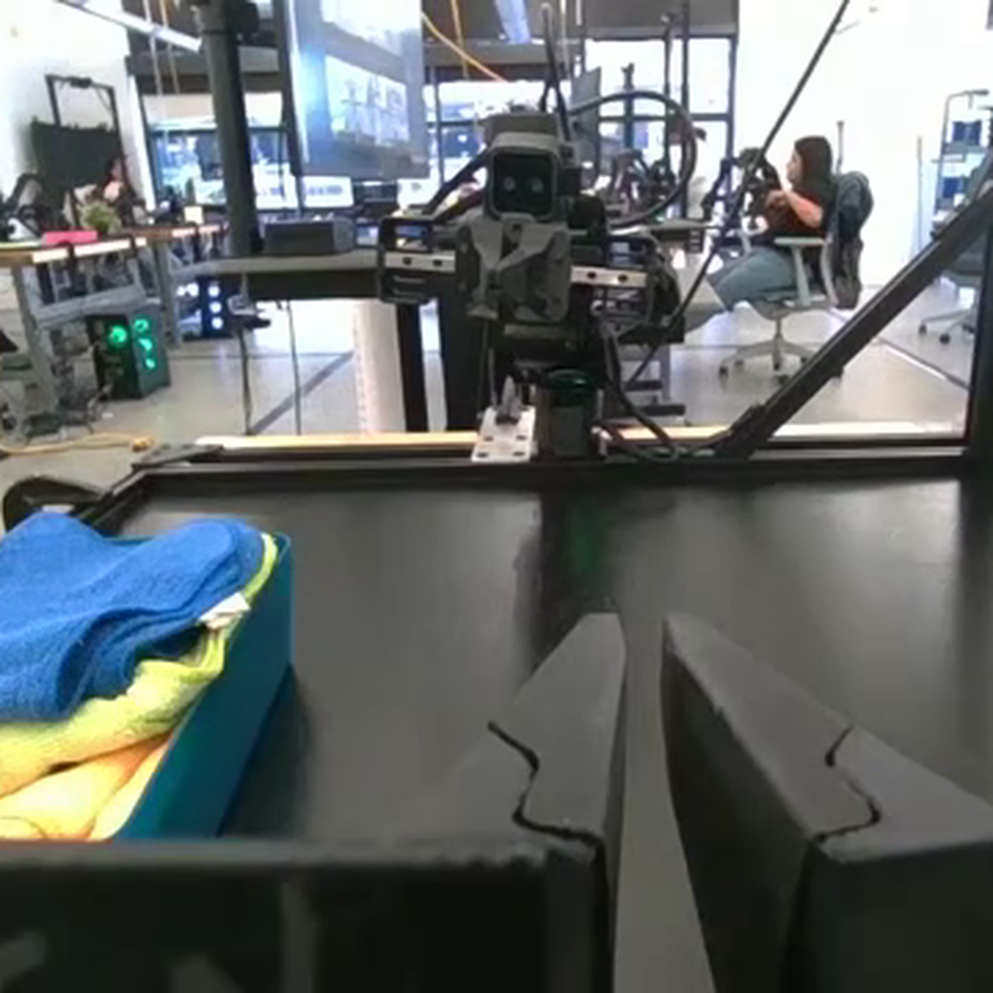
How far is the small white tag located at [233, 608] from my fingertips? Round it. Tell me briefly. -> 31 centimetres, roughly.
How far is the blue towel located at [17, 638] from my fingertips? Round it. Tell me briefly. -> 30 centimetres, roughly.
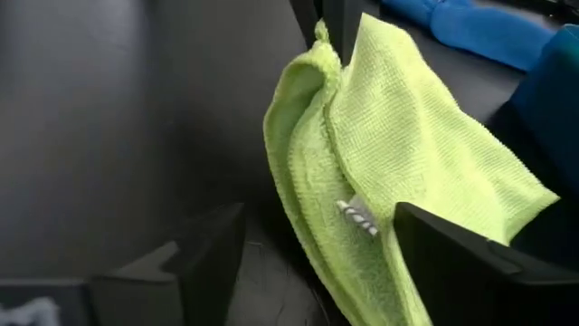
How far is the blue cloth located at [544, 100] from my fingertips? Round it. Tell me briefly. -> 24 centimetres, roughly.
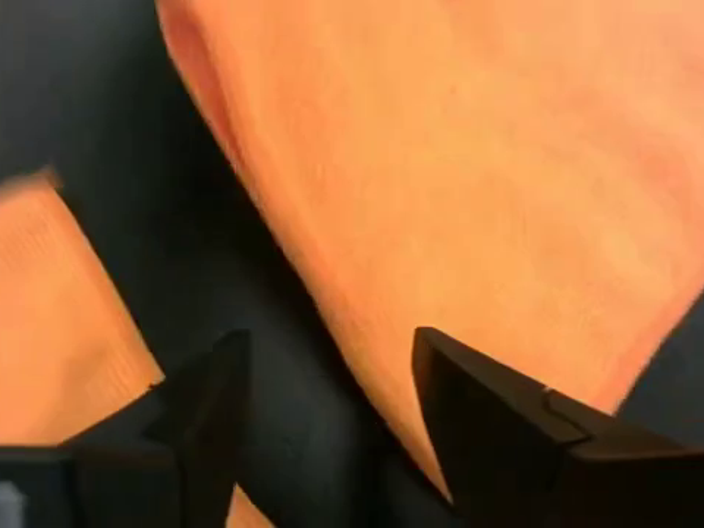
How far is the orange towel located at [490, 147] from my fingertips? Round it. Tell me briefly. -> 10 centimetres, roughly.
